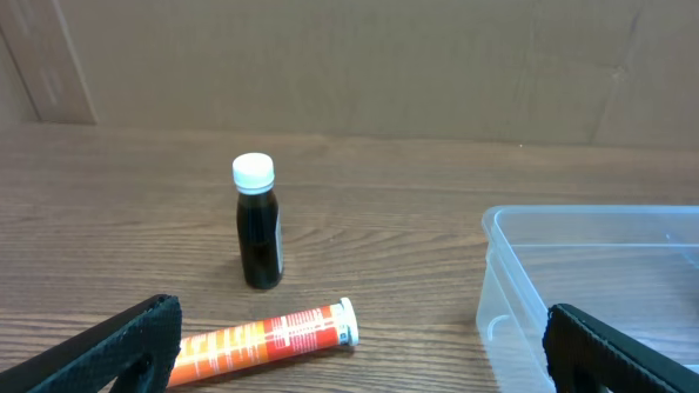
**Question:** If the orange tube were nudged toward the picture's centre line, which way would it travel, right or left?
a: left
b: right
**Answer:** b

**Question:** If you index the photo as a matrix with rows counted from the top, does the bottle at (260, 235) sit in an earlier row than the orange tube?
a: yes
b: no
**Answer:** a

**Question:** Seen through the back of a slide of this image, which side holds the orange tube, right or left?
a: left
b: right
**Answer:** b

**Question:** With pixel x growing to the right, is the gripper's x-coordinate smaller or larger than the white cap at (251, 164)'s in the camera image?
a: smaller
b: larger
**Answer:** b

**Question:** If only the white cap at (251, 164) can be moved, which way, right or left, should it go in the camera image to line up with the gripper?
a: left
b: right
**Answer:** b

